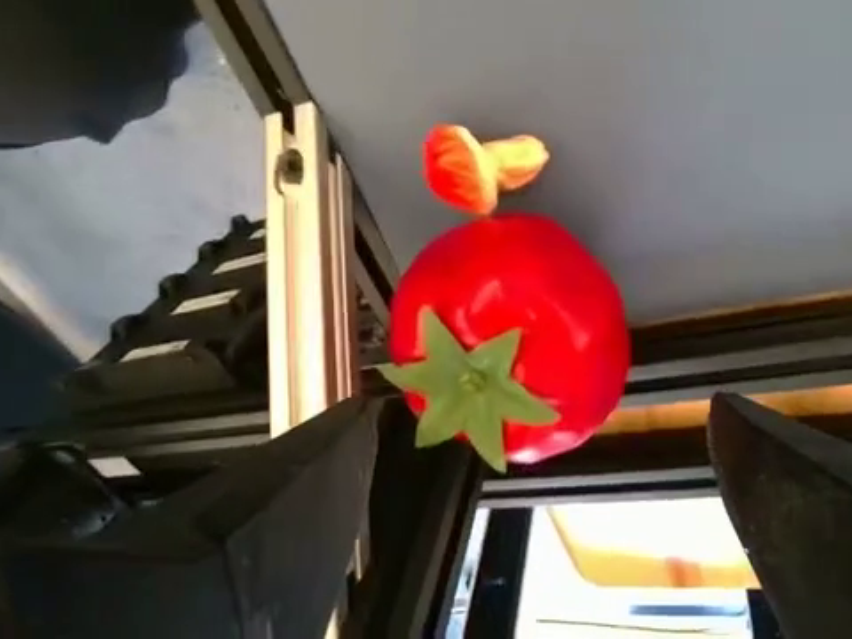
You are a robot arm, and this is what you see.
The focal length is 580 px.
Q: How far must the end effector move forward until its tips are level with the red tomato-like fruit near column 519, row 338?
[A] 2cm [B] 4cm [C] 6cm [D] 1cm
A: B
